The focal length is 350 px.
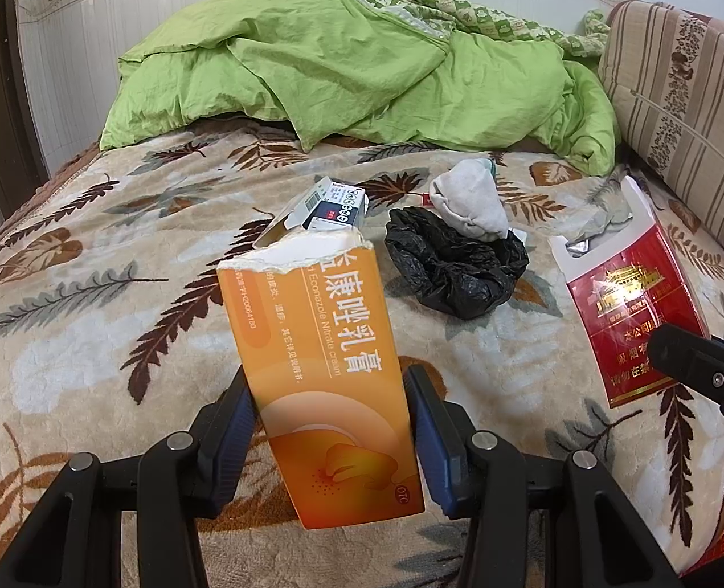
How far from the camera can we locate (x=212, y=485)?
0.065 metres

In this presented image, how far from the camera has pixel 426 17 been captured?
525mm

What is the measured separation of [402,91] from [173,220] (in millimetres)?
428

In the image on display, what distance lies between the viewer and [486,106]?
548 mm

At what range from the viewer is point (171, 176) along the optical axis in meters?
0.428

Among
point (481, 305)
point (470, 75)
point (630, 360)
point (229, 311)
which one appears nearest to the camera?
point (229, 311)

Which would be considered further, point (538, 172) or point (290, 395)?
point (538, 172)

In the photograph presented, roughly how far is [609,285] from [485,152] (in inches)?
20.47

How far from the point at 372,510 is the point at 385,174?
0.405 m

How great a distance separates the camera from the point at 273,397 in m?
0.098

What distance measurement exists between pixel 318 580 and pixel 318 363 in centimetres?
10.9

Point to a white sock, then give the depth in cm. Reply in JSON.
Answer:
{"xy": [466, 199], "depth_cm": 24.4}

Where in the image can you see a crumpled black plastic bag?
[454, 262]

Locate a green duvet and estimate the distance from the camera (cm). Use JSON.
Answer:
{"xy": [350, 74], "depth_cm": 47.4}

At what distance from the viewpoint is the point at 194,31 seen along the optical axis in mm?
446

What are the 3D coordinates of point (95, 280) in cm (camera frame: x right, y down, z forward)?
(-24.4, -1.0, 25.5)

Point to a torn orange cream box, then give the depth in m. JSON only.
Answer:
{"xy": [322, 358], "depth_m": 0.094}

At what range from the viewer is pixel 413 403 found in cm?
10.2

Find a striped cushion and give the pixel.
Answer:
(697, 112)

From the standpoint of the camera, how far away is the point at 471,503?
6.5 centimetres

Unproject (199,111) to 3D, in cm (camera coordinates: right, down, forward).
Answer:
(-26.3, -29.9, 47.3)

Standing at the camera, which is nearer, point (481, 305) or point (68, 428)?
point (68, 428)
